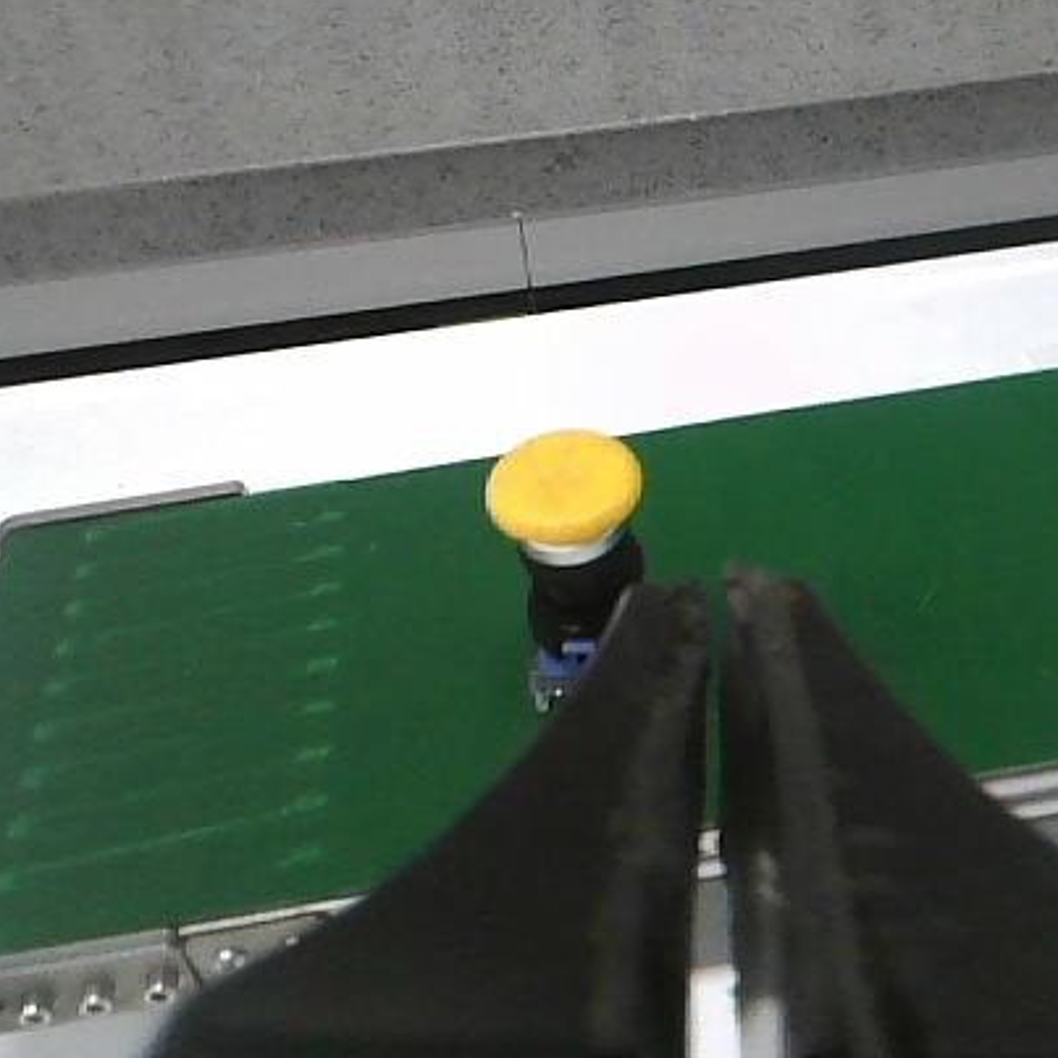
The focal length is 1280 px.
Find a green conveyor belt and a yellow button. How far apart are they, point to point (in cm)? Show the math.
Green conveyor belt: pixel (224, 704), depth ≈ 35.8 cm
Yellow button: pixel (563, 486), depth ≈ 31.2 cm
Difference in the image plane ≈ 11.8 cm
Depth difference = 35.8 - 31.2 = 4.6 cm
Straight-line distance = sqrt(difference in the image plane^2 + depth difference^2) = sqrt(11.8^2 + 4.6^2) = 12.7 cm
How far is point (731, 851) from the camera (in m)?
0.105
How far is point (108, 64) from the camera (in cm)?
60.3
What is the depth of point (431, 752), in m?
0.343
